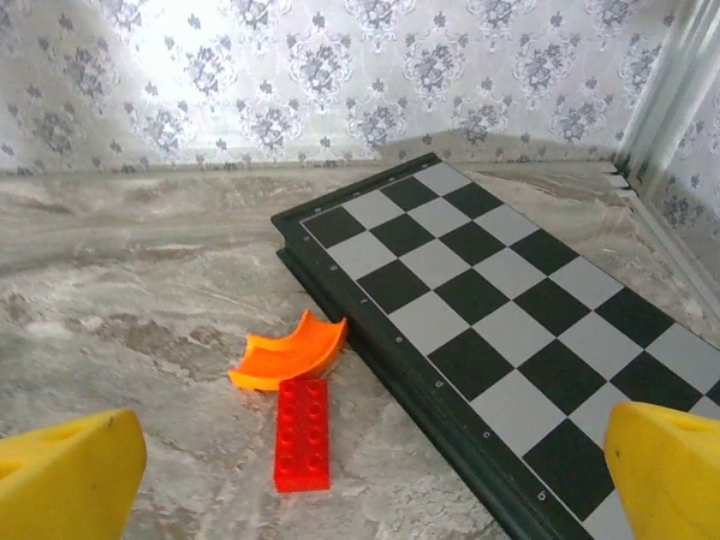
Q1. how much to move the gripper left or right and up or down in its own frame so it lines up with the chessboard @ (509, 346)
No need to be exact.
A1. right by 9 centimetres; down by 11 centimetres

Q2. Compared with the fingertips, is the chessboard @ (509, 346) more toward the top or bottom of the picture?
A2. top

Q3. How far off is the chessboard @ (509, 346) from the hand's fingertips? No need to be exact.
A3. 23 centimetres

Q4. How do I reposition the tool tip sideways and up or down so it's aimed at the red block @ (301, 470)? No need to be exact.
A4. left by 4 centimetres; down by 16 centimetres

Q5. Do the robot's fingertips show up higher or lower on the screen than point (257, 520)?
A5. higher

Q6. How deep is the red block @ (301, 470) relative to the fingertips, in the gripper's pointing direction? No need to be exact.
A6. 12 centimetres

